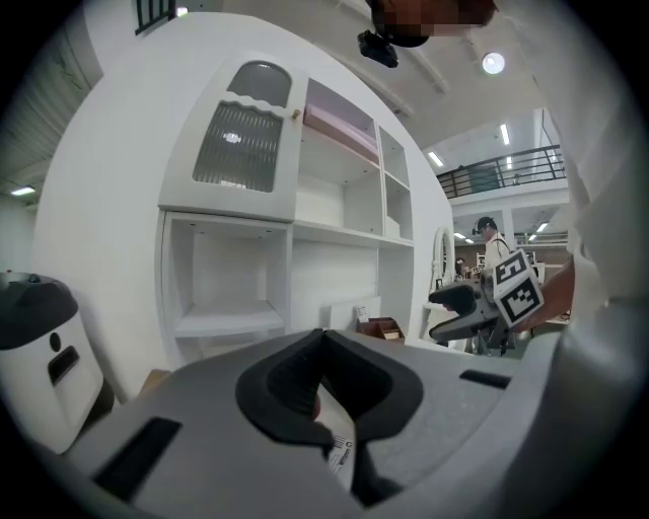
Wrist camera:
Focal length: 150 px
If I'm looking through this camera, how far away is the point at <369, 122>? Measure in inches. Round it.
24
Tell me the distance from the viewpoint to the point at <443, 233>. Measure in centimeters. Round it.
158
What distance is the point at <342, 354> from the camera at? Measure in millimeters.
83
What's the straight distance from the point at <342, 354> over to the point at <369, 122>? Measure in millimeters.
950
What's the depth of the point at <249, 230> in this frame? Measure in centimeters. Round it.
38
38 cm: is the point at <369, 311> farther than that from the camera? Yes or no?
Yes.
